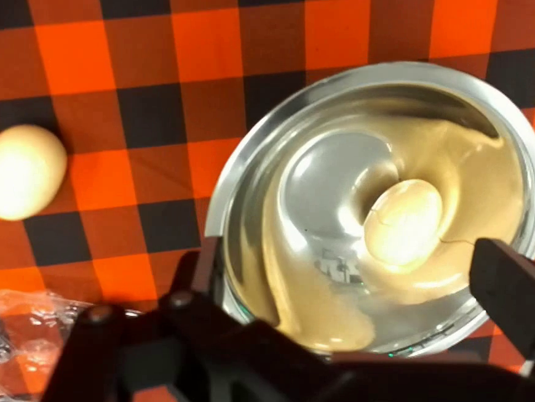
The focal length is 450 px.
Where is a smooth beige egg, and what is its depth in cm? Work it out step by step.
Pixel: (23, 163)
Edge pixels: (0, 218), (41, 128)
Span in the image = √((41 − 0)² + (218 − 128)²) = 99 px
Actual span ≈ 6.2 cm
Distance from the camera = focal length × actual span ÷ span in the image = 450 × 6.2 ÷ 99 = 28.2 cm
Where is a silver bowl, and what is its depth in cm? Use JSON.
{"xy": [392, 89], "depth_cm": 22.8}
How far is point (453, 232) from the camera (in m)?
0.291
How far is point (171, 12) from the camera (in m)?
0.266
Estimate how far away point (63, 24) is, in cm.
26.4
